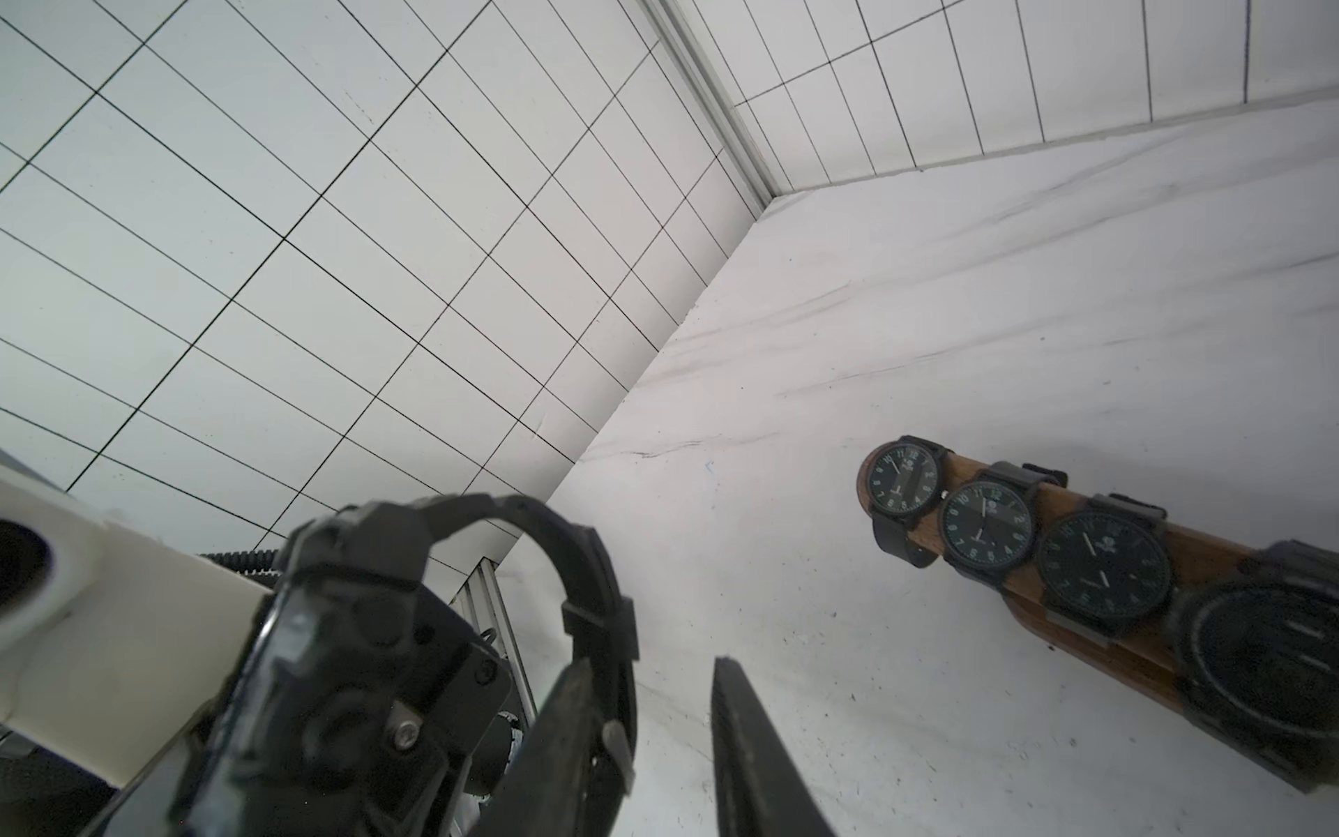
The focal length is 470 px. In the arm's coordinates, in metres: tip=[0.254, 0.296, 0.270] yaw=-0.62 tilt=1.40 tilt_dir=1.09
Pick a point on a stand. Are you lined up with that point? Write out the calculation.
Stand: pixel (1203, 554)
Going straight down, the gripper lands: below the picture
Error right in the picture ~ 0.132 m
Error up in the picture ~ 0.067 m
Picture right, in the arm's axes = (cos(yaw), sin(yaw)) = (cos(-0.62), sin(-0.62)) = (0.814, -0.581)
Picture up, in the arm's axes = (-sin(yaw), cos(yaw)) = (0.581, 0.814)
Move = error right * picture right + error up * picture up = 0.132 * (0.814, -0.581) + 0.067 * (0.581, 0.814) = (0.146, -0.022) m
Goal = tip + move = (0.254, 0.296) + (0.146, -0.022) = (0.400, 0.274) m
Length of the move = sqrt(0.146**2 + (-0.022)**2) = 0.148 m
Lined up (within 0.02 m)? 0.148 >= 0.02, so no
